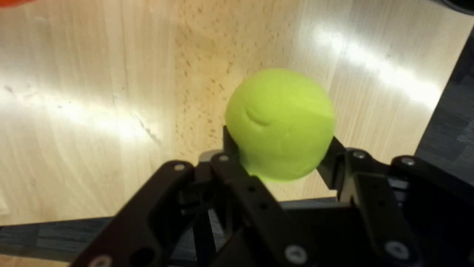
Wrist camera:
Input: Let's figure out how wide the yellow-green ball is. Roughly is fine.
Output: about 5 cm
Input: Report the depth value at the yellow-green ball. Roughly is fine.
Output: about 12 cm
